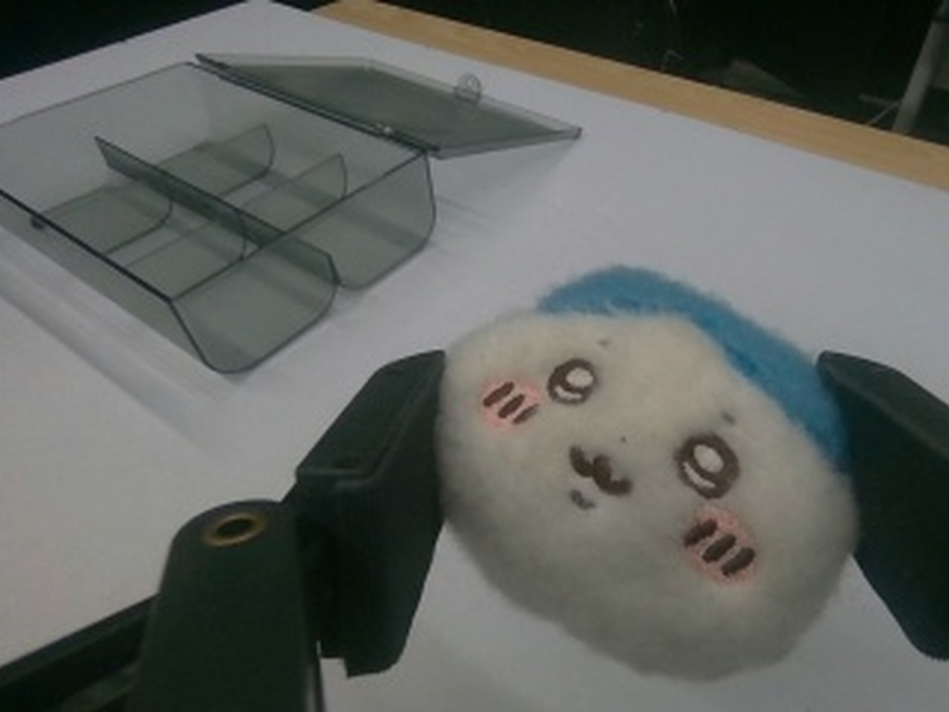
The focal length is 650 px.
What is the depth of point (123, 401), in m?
0.239
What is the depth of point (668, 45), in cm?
188.9
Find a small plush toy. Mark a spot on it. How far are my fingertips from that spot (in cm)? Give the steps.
Where the fingertips would meet: at (610, 405), depth ≈ 11.2 cm
Small plush toy: at (650, 499), depth ≈ 7.1 cm
Ahead = object depth - fingertip depth = 7.1 - 11.2 = -4.1 cm
Right of the fingertips ≈ 0.1 cm
Down from the fingertips ≈ 0.7 cm
Distance = √(ahead² + right² + down²) = √((-4.1)² + 0.1² + 0.7²) = 4.2 cm
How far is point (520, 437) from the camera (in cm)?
7.6
